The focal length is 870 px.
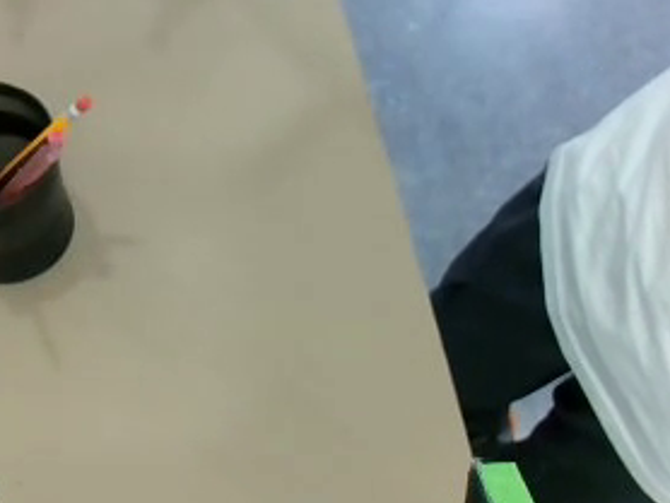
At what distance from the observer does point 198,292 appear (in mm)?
524

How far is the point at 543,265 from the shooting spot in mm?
690

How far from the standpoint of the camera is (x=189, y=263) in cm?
53.2

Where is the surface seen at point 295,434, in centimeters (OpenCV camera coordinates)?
(-2.2, 10.6, 49.8)

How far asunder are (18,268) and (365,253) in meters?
0.214

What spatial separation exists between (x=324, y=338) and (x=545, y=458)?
1.210 feet

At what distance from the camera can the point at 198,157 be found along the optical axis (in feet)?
1.847

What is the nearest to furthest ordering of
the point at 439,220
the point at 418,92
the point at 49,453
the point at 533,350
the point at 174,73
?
the point at 49,453, the point at 174,73, the point at 533,350, the point at 439,220, the point at 418,92

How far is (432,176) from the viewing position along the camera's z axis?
1700 mm

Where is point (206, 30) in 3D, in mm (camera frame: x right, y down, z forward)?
(-90, -159, 608)

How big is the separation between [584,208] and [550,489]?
0.309 m

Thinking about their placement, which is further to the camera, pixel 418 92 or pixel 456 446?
pixel 418 92

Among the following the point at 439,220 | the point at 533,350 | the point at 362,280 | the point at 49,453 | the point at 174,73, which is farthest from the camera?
the point at 439,220

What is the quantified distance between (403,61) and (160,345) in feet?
4.594

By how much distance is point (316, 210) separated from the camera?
561mm

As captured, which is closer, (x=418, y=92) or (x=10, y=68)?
(x=10, y=68)

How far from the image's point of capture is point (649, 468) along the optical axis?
0.624 meters

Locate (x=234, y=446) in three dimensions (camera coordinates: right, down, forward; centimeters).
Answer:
(-5.6, 11.2, 48.9)

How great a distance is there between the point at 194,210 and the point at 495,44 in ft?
4.793

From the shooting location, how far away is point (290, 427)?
0.499 m

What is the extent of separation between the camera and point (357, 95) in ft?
1.981

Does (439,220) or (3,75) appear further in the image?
(439,220)

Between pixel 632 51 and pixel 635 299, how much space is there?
5.034 ft
